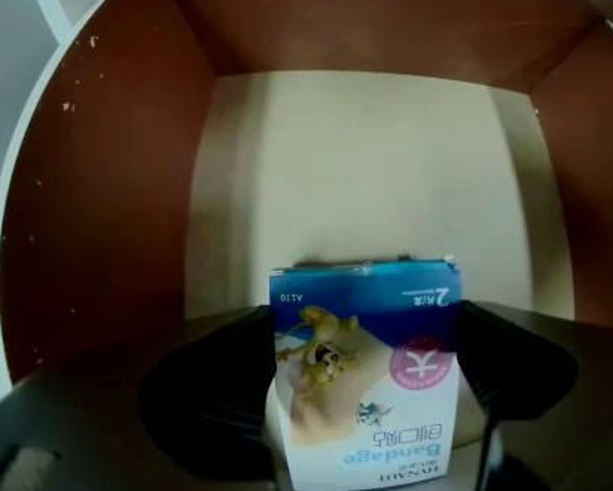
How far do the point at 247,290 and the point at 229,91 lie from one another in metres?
0.146

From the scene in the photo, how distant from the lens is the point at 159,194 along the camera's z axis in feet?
0.374

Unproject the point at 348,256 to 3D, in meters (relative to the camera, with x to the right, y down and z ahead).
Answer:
(0.025, 0.007, 0.137)

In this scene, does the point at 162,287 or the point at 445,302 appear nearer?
the point at 445,302

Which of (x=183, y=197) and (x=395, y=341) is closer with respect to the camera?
(x=395, y=341)

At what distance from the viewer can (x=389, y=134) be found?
0.445 ft

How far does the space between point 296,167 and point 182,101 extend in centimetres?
8.3

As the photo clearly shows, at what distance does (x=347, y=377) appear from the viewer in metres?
0.100

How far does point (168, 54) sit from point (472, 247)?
21.9 centimetres

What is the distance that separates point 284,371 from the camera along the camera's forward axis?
10.8 centimetres

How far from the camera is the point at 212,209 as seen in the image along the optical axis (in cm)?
15.2

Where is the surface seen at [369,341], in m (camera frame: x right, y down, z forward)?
(0.026, 0.044, 0.098)

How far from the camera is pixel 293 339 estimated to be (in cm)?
10.5

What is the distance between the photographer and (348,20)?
88 mm

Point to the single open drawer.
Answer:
[94, 206]

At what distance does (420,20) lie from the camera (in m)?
0.077

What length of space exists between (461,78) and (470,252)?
0.442 ft
